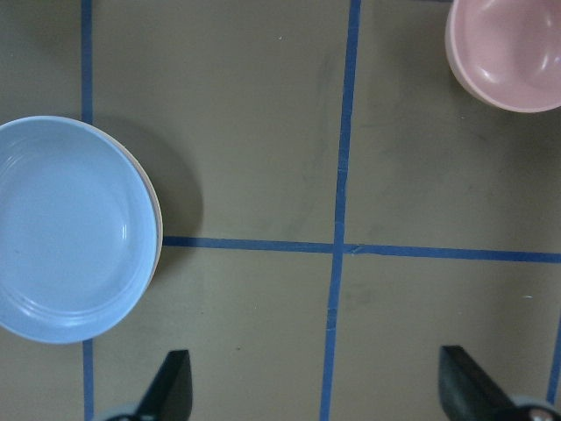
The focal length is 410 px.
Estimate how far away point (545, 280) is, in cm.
40.9
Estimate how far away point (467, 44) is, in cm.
36.7
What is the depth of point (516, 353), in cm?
41.9
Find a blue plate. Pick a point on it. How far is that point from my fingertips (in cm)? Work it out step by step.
Where the fingertips would meet: pixel (312, 357), depth ≈ 16.0 cm
Blue plate: pixel (81, 218), depth ≈ 38.9 cm
Forward = object depth − fingertip depth = 38.9 − 16.0 = 22.9 cm
Right of the fingertips ≈ -20.4 cm
Down from the fingertips ≈ -5.0 cm
Straight-line distance = √(forward² + right² + down²) = √(22.9² + (-20.4)² + (-5.0)²) = 31.1 cm
